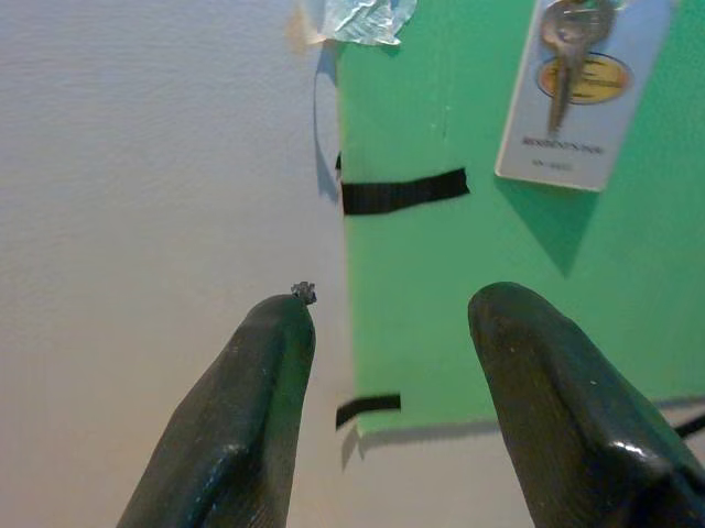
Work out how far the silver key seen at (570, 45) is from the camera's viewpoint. 176 millimetres
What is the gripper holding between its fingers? Nothing.
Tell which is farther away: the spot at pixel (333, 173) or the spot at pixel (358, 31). the spot at pixel (333, 173)
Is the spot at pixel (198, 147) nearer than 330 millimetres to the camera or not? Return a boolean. true
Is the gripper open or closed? It is open.
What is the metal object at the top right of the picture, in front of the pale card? It is a silver key.
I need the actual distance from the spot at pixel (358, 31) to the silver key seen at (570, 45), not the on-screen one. 84 millimetres
